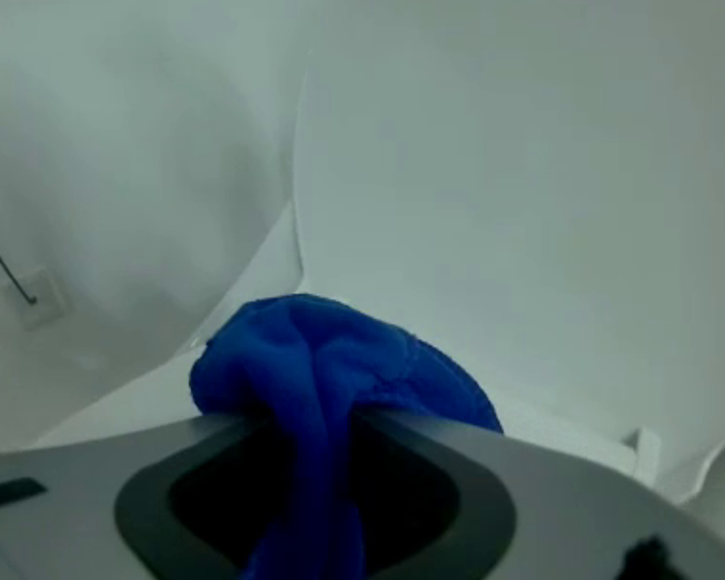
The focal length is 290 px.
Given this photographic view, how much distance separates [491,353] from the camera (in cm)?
18.4

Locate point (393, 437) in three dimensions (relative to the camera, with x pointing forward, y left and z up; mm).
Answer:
(82, -10, -43)

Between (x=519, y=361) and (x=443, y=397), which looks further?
(x=519, y=361)

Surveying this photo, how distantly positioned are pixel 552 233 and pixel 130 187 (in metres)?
0.61

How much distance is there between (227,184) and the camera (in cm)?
58.3

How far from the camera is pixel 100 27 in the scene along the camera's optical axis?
23.8 centimetres

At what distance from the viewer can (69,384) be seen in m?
0.39

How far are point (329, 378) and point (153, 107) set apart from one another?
59.5cm

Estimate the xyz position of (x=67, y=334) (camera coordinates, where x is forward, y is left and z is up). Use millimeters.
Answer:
(378, 548, -102)

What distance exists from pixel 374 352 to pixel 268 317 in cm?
4.2

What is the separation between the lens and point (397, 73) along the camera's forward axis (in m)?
0.17

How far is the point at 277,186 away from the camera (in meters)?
0.70

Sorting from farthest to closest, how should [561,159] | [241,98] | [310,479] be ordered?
1. [241,98]
2. [561,159]
3. [310,479]

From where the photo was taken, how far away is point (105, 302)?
1.416 ft

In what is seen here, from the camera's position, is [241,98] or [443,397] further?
[241,98]

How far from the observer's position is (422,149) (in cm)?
17.9

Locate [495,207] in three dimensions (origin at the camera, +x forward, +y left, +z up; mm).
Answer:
(165, -81, 48)

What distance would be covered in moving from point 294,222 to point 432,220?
12.7cm

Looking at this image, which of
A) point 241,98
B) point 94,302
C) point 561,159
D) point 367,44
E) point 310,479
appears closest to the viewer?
point 310,479

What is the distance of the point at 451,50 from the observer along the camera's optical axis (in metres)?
0.15

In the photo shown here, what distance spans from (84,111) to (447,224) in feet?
1.89

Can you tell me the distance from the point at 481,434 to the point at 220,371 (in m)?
0.09

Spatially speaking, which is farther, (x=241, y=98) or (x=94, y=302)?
(x=241, y=98)
